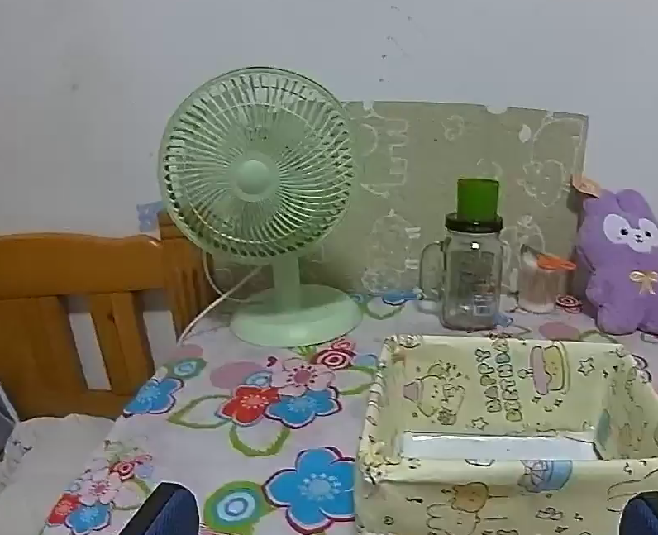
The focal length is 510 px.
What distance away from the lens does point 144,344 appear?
0.822 meters

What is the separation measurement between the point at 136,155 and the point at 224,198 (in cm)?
32.2

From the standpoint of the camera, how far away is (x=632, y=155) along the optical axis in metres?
0.661

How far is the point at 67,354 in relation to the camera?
0.847 m

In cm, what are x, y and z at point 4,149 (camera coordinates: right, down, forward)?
(-59.1, -23.2, 76.9)

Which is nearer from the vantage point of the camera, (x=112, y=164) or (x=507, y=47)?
(x=507, y=47)

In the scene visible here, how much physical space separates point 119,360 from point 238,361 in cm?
36.9

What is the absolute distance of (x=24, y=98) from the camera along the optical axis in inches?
29.12

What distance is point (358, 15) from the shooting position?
25.96 inches

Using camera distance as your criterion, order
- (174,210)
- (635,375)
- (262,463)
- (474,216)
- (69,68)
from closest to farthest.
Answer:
(635,375) < (262,463) < (174,210) < (474,216) < (69,68)

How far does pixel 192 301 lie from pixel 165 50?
0.389 metres

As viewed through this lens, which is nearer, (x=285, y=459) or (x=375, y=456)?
(x=375, y=456)

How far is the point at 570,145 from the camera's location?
0.673 metres

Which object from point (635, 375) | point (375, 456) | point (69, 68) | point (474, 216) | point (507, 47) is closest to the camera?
point (375, 456)

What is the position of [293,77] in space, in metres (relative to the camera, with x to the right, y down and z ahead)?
(-0.040, -0.193, 0.491)

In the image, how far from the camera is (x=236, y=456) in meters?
0.409

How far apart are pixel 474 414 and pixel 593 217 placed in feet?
1.341

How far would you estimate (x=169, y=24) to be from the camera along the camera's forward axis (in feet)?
2.256

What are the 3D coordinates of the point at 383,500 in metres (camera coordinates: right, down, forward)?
(0.027, 0.123, 0.249)

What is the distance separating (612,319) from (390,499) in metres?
0.480

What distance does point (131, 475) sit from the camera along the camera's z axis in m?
0.380

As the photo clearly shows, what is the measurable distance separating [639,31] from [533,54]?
180mm

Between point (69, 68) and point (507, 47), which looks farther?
point (69, 68)
